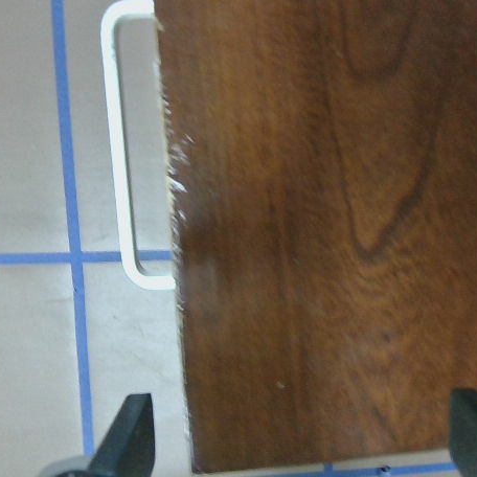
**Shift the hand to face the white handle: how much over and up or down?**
8.7 cm to the left / 16.7 cm up.

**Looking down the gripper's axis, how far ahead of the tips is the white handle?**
13.0 cm.

